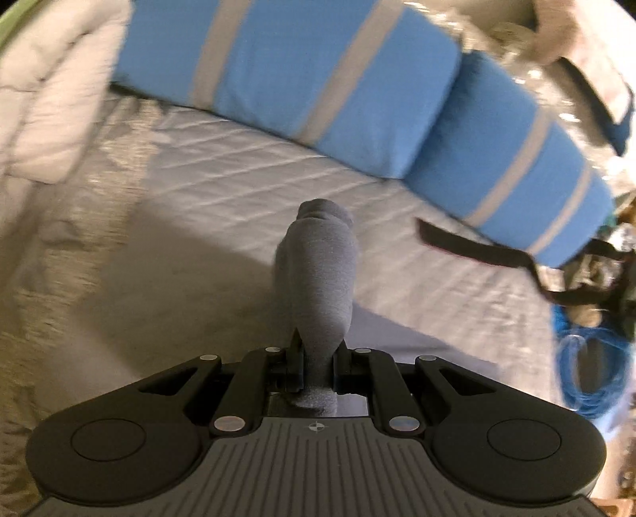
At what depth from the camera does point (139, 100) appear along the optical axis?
0.382 metres

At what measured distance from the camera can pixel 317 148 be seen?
0.502 meters

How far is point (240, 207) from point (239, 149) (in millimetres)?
117

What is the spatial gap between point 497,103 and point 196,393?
591 mm

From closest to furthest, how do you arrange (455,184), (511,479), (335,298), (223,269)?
1. (511,479)
2. (335,298)
3. (223,269)
4. (455,184)

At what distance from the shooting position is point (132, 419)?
5.6 cm

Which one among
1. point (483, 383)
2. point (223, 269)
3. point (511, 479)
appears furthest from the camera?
point (223, 269)

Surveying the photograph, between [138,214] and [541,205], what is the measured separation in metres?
0.776

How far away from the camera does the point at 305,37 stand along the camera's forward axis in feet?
1.101

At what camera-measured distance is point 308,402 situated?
102 millimetres

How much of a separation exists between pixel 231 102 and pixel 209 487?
1.629 ft

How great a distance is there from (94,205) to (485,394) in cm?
44.4

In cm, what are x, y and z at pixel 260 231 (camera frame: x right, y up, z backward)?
(-7.9, 5.4, -42.4)

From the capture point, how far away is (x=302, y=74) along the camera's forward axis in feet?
1.245

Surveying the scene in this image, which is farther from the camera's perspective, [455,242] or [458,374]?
[455,242]

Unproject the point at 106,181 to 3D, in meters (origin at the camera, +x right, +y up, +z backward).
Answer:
(-0.299, 0.124, -0.335)

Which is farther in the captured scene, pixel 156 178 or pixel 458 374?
pixel 156 178

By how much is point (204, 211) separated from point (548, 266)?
84.8cm

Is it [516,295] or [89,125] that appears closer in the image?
[89,125]

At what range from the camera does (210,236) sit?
39.1 cm

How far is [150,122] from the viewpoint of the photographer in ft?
1.290

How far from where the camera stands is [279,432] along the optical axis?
0.199 ft

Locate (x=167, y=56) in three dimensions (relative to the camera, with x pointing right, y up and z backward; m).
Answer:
(-0.224, 0.320, -0.321)
